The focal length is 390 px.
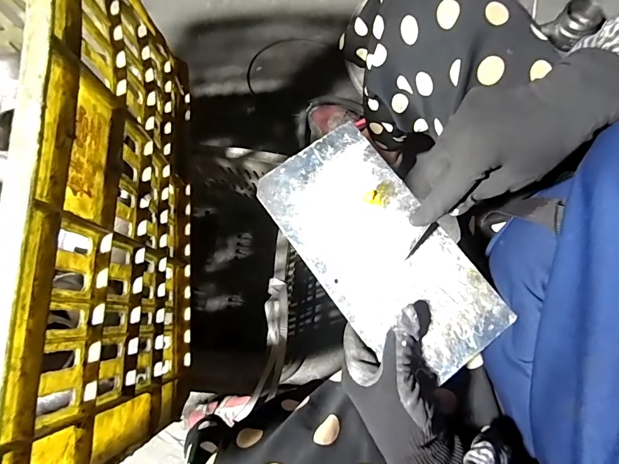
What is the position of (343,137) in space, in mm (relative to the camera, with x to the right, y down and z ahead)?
(34, -92, 379)

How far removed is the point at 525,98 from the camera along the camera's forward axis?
0.27m

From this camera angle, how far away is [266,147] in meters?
0.87

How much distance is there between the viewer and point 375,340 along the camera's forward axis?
32.6 cm

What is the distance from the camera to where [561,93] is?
0.853 ft

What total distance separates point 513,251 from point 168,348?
394 millimetres

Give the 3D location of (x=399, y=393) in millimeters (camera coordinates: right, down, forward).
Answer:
(67, 120, 285)

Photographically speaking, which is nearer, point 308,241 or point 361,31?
point 308,241

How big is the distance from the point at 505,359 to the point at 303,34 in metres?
0.84

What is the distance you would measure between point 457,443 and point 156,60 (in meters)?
0.51

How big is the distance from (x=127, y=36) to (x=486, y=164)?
37.5 centimetres

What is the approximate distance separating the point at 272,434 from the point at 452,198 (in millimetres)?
246

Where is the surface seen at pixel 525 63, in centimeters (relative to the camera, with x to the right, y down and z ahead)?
(22.1, -17.2, 38.4)

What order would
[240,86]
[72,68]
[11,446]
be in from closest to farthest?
[11,446] → [72,68] → [240,86]

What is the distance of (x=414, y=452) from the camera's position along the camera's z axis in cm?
28.1

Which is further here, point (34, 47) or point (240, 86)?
point (240, 86)

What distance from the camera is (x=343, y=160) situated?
14.65 inches

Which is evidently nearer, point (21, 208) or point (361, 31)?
point (21, 208)

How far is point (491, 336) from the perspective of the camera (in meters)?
0.32

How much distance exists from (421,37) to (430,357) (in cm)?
32.9

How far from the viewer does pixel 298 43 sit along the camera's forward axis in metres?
0.91

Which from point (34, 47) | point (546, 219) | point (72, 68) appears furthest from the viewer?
point (546, 219)

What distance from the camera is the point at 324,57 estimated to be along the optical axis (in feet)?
2.94
